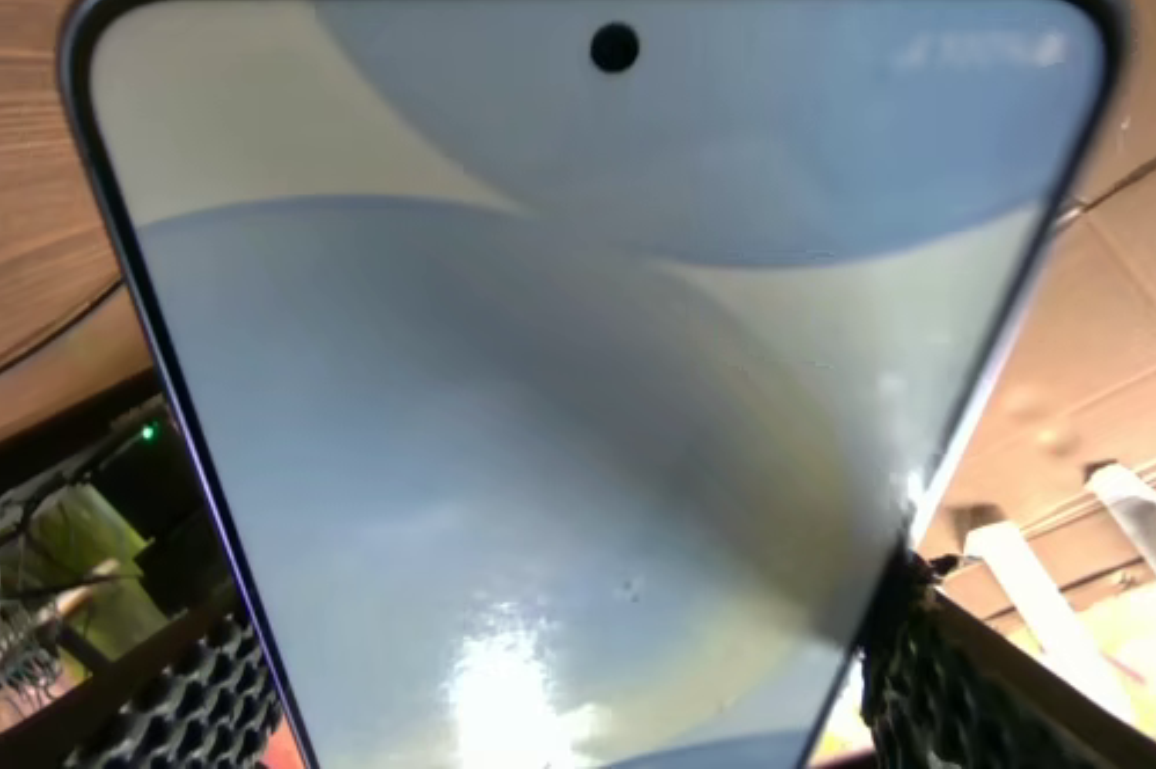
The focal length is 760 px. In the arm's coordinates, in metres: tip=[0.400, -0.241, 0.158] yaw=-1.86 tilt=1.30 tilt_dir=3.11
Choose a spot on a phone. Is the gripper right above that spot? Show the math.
Phone: pixel (580, 216)
Where the gripper would land: (532, 619)
Offset right in the image ≈ 0.035 m
Offset up in the image ≈ 0.028 m
Image right, in the arm's axes = (cos(yaw), sin(yaw)) = (cos(-1.86), sin(-1.86)) = (-0.285, -0.958)
Image up, in the arm's axes = (-sin(yaw), cos(yaw)) = (0.958, -0.285)
Move = offset right × image right + offset up × image up = 0.035 × (-0.285, -0.958) + 0.028 × (0.958, -0.285) = (0.017, -0.042) m
Goal = tip + move = (0.400, -0.241) + (0.017, -0.042) = (0.417, -0.283) m
Length of the move = √(0.017² + (-0.042)²) = 0.045 m
Lined up (within 0.02 m)? 0.045 ≥ 0.02, so no
